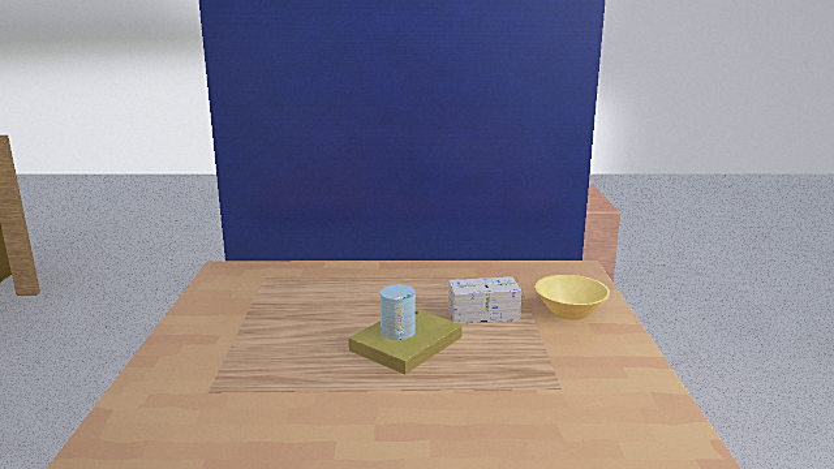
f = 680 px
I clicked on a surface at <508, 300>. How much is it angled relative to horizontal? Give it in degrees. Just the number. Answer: 90
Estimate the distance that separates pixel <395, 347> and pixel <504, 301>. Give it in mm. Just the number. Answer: 217
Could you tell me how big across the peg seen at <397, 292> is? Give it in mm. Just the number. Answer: 53
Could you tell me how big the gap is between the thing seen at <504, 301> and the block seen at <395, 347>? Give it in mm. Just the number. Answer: 28
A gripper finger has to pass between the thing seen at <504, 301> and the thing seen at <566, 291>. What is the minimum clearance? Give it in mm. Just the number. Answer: 33
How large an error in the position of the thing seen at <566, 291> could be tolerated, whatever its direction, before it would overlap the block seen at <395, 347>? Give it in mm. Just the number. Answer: 152
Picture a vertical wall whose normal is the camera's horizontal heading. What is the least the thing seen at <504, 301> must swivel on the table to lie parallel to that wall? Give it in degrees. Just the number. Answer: 8
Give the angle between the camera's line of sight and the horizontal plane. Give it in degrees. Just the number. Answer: 20
